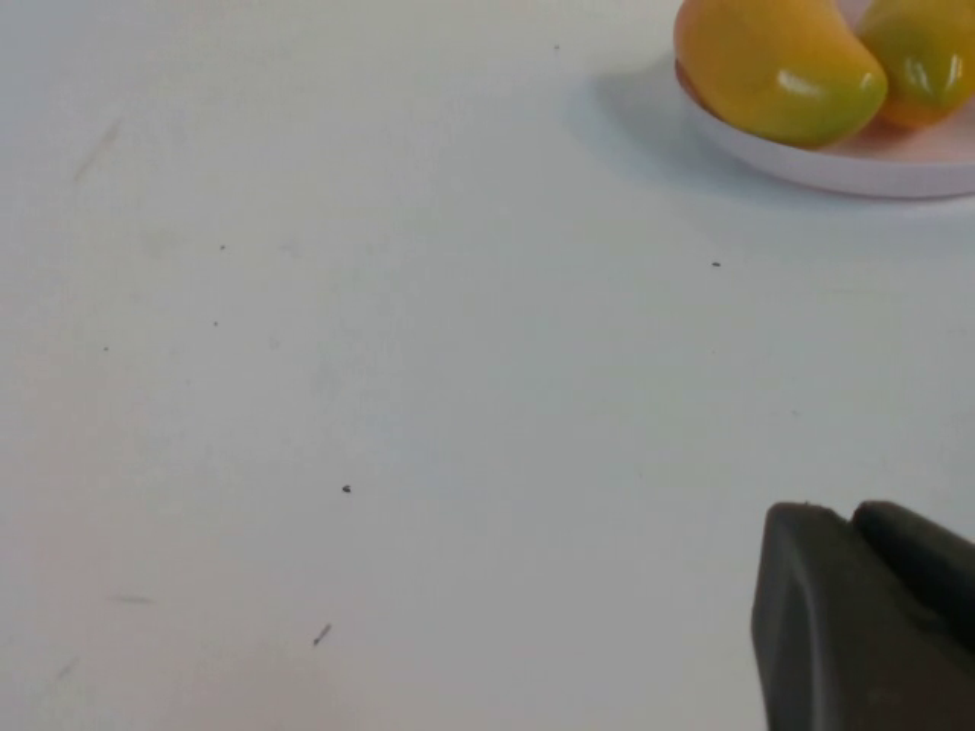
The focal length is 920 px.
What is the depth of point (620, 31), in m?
0.441
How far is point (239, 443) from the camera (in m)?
0.266
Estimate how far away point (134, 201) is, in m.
0.368
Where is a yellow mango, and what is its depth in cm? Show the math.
Pixel: (780, 67)
Edge pixels: (684, 73), (884, 73)
Apparent span = 884 − 684 = 200 px
Actual span ≈ 7.2 cm
Depth = focal length × actual span / apparent span = 920 × 7.2 / 200 = 33.1 cm
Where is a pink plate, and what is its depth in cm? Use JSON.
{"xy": [872, 171], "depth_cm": 32.4}
